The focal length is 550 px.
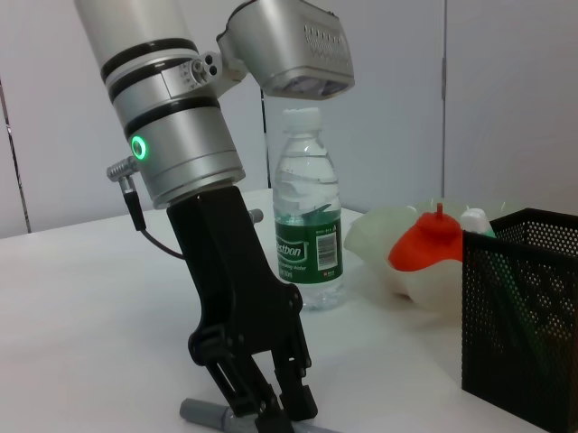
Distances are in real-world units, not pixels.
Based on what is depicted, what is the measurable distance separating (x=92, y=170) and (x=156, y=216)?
124mm

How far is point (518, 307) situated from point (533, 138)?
29.8 cm

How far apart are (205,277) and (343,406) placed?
5.47 inches

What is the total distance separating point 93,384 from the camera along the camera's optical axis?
0.397 metres

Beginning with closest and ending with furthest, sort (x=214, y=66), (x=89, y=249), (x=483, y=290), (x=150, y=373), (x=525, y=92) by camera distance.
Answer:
(x=214, y=66) < (x=483, y=290) < (x=150, y=373) < (x=525, y=92) < (x=89, y=249)

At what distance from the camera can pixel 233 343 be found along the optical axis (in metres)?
0.270

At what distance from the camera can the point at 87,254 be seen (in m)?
0.689

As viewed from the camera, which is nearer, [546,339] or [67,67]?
[546,339]

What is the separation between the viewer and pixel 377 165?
75.9 centimetres

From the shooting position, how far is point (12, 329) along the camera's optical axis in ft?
1.618

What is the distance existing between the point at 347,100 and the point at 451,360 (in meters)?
0.475

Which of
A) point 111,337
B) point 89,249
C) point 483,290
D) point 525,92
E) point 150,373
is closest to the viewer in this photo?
point 483,290

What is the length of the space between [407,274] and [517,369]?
130 mm

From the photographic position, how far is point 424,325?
453 mm

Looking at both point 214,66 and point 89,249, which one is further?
point 89,249

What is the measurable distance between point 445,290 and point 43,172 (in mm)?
639

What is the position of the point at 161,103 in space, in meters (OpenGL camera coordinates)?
(-0.066, 0.057, -0.272)

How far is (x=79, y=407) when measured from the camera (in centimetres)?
37.0

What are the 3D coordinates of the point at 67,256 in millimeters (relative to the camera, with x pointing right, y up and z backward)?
(-285, -48, -689)

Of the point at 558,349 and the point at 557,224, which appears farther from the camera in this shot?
the point at 557,224

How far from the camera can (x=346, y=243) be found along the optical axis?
1.654 ft

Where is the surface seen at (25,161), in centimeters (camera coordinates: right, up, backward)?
(-39.4, 8.2, -80.8)

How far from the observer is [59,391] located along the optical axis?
39.0 centimetres
